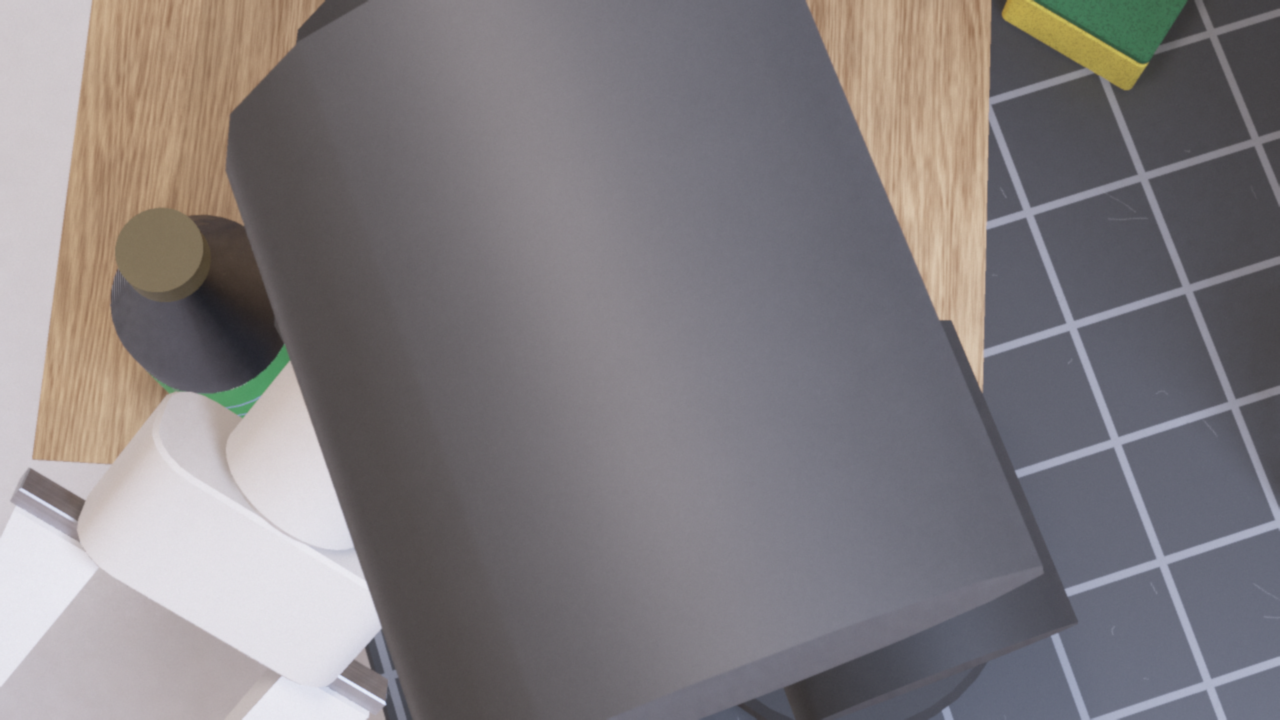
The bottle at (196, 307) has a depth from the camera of 72.0 cm.
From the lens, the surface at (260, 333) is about 74.9 cm away.
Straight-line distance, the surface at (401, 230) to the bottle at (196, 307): 43.2 cm.
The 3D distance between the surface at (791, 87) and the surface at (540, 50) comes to 4.1 cm.
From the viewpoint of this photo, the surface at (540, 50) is 30.4 cm away.
